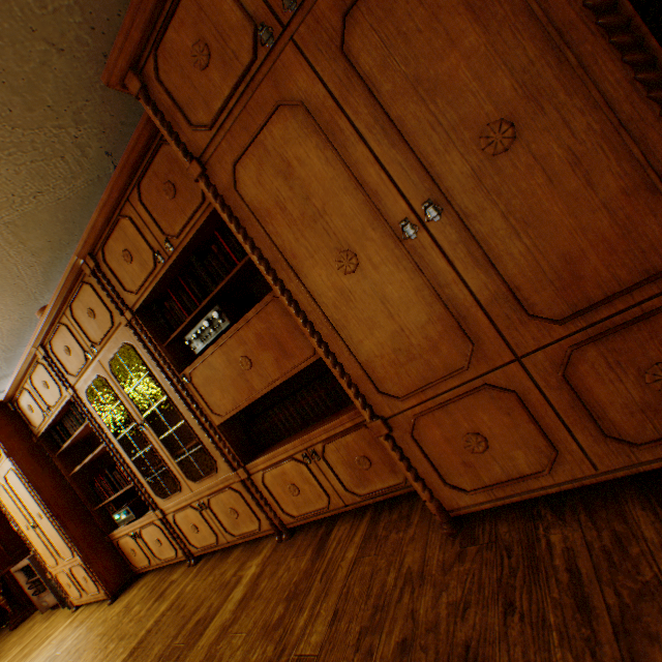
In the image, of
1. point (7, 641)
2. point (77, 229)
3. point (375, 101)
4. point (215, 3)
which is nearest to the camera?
point (375, 101)

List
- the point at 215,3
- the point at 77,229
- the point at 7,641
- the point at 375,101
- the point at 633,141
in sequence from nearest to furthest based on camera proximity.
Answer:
the point at 633,141
the point at 375,101
the point at 215,3
the point at 77,229
the point at 7,641

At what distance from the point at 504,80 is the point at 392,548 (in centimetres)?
195

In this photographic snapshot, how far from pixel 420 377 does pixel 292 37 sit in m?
1.34

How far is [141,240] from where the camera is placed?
2.16 m

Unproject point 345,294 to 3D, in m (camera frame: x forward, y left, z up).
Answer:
(1.38, -0.06, 0.15)

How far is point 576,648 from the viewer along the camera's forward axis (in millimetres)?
879

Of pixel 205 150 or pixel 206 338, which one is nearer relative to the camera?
pixel 205 150

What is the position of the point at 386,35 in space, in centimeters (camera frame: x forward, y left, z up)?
(105, -18, 94)

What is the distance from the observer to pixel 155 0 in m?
1.30

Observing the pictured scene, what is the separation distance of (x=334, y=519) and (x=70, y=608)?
4.87 meters

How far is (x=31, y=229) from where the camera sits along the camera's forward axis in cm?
278

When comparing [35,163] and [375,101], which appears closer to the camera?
[375,101]

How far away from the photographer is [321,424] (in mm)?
2064

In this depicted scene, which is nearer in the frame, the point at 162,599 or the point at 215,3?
the point at 215,3

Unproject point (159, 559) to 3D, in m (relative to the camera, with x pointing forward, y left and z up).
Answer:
(3.44, 1.78, -2.37)

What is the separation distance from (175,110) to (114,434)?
283 centimetres

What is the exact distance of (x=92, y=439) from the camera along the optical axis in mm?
4035

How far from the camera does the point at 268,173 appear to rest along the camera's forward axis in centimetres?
137

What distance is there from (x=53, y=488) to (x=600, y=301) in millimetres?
5166

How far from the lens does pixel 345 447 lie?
77.7 inches

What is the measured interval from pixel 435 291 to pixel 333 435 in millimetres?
1150

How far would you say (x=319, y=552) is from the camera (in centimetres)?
201
